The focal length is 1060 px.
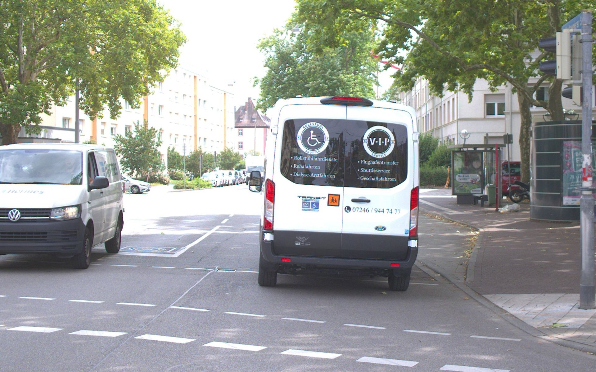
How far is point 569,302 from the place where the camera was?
42.2 ft

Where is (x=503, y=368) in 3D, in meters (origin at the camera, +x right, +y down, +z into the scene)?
(1.71, 1.52, 8.74)

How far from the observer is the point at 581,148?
28.3 m

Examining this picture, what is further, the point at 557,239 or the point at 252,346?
the point at 557,239

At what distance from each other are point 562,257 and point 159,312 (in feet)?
30.8

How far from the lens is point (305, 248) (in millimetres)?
12637

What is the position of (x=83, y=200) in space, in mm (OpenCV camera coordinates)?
(-3207, 276, 16047)

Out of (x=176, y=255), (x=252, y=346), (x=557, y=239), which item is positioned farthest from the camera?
(x=557, y=239)

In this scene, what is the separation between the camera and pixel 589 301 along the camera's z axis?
1285 centimetres

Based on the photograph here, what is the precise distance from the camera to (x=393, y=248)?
41.5 feet

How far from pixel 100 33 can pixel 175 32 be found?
6962 mm

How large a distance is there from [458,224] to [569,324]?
21514 mm

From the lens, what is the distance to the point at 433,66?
46.7m

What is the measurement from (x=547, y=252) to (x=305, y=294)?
24.0 feet

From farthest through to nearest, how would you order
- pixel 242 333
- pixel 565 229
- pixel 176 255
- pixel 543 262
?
1. pixel 565 229
2. pixel 176 255
3. pixel 543 262
4. pixel 242 333

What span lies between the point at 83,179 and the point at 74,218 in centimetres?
89

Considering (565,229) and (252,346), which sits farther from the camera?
(565,229)

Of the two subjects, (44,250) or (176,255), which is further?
(176,255)

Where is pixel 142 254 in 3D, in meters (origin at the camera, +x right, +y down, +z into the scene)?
(-2.74, 1.30, 19.06)

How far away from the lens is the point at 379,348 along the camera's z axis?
31.0 ft

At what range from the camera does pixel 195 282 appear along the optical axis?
564 inches

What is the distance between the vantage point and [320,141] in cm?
1270

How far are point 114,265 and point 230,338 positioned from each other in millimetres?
7653
